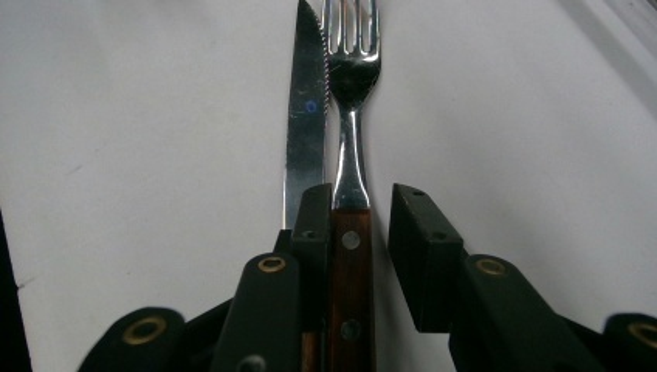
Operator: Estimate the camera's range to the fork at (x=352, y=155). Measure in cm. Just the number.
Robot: 10.3
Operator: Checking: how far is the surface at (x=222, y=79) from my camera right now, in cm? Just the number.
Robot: 13.5
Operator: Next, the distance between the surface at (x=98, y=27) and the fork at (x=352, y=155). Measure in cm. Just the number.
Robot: 13.1
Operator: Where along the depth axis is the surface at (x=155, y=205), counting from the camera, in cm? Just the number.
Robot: 12.2
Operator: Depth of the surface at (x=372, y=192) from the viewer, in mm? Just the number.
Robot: 103
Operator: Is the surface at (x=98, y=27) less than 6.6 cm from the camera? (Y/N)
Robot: N
